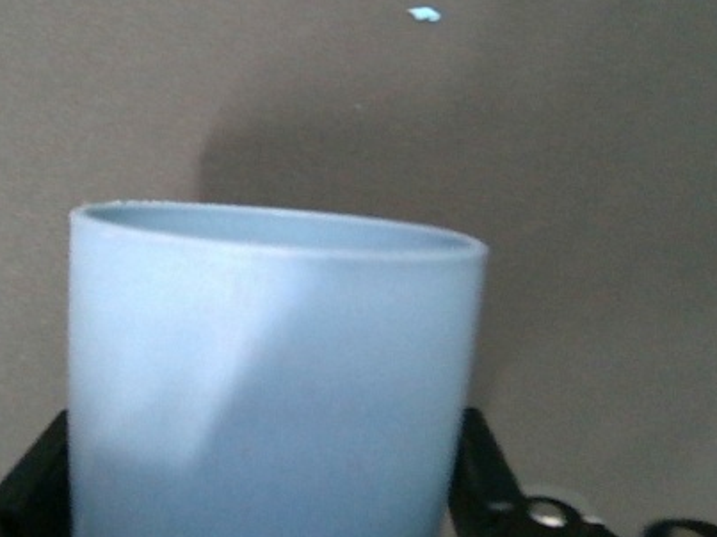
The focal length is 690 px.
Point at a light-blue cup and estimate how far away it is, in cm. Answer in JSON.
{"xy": [271, 360], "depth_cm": 9.8}
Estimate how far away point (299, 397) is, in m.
0.100
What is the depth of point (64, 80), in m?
0.174
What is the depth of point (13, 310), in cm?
18.1
